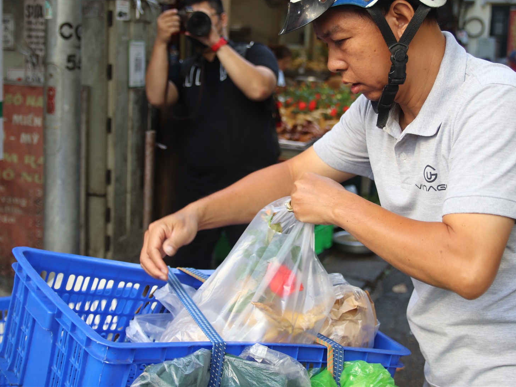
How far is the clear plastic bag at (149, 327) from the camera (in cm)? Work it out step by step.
Endpoints: (126, 337), (172, 316)
True size ≈ 14.5 cm
Size in the image = √((172 − 126)² + (337 − 316)²) = 51 px
Focal length ≈ 570 px
Depth = focal length × true size ÷ size in the image = 570 × 14.5 ÷ 51 = 162.1 cm
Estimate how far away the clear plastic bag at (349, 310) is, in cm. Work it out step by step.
Endpoints: (340, 274), (341, 345)
True size ≈ 20.2 cm
Size in the image = √((341 − 340)² + (345 − 274)²) = 71 px
Depth = focal length × true size ÷ size in the image = 570 × 20.2 ÷ 71 = 162.2 cm
